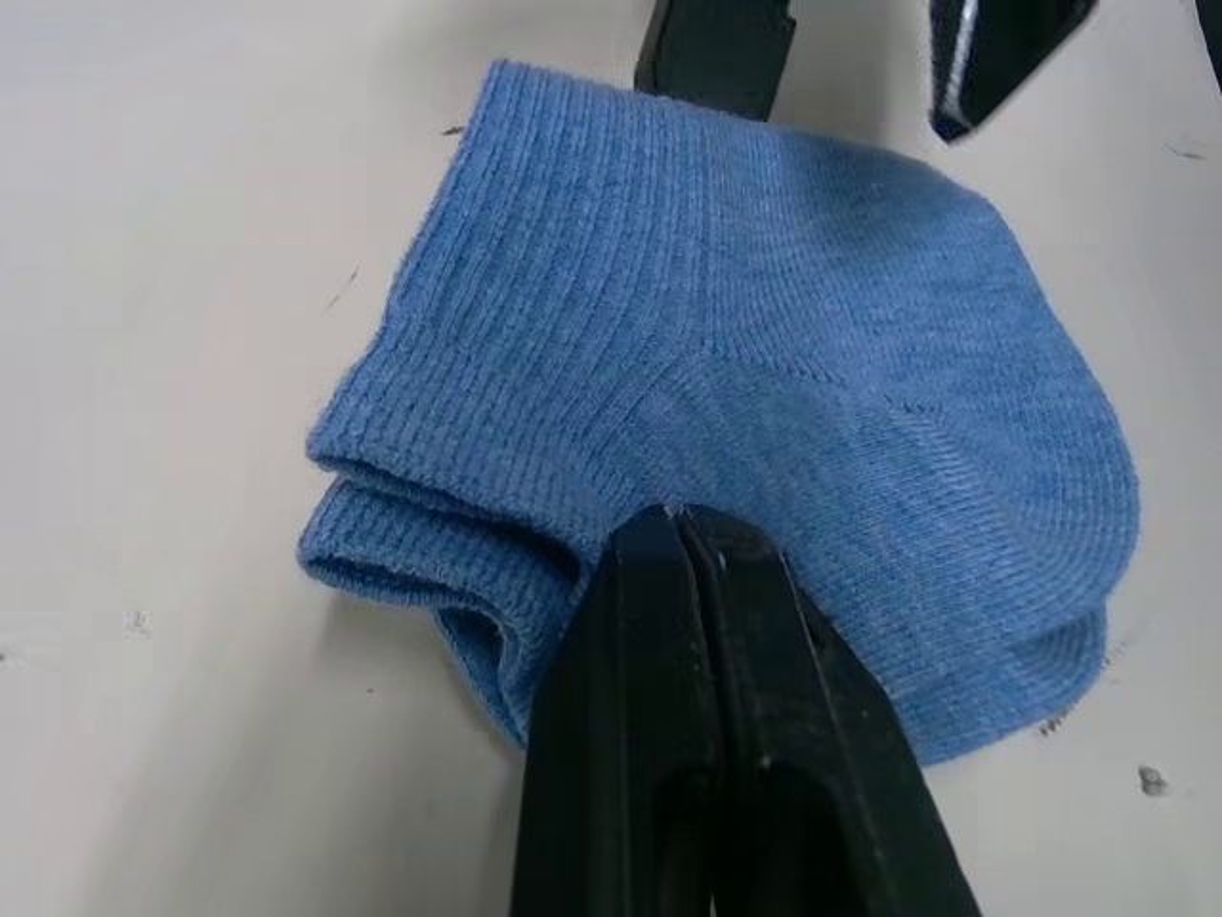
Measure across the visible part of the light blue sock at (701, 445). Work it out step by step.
Physical span: about 10.0 cm
Edge pixels: (357, 363), (1131, 548)
Span in the image = sqrt((1131 - 357)^2 + (548 - 363)^2) = 796 px
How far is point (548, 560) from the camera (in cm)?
8.4
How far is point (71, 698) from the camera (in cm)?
9.1
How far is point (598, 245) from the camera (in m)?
0.11
